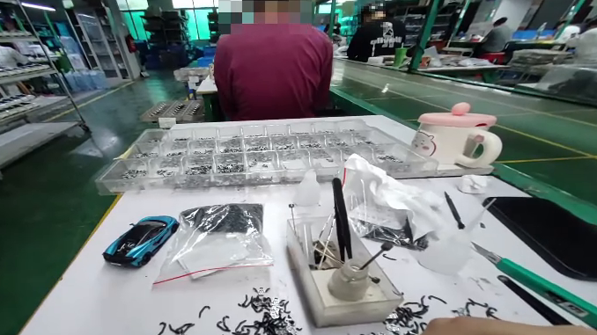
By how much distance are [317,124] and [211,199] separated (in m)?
0.39

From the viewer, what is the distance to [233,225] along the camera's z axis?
1.031ft

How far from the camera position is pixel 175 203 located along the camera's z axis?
38.0 centimetres

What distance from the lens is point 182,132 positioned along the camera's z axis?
2.136 ft

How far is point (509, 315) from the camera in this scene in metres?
0.23

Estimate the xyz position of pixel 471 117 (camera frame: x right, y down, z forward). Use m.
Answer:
(0.262, -0.092, 0.516)

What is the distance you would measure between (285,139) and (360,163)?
12.77 inches

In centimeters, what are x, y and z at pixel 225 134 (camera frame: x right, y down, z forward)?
(-16.7, -9.7, 65.6)

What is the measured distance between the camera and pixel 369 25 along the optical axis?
288.4 centimetres

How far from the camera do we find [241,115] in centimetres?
113.8

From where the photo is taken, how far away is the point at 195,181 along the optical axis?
426 mm

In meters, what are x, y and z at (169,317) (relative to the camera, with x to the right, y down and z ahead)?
(-0.107, 0.163, 0.191)

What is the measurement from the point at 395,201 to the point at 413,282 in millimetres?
111

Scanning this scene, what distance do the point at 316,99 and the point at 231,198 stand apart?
0.86 metres

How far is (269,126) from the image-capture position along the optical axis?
0.68 meters

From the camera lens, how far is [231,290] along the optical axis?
0.23 meters

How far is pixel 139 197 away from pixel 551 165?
2.335ft

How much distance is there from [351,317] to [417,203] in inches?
7.37
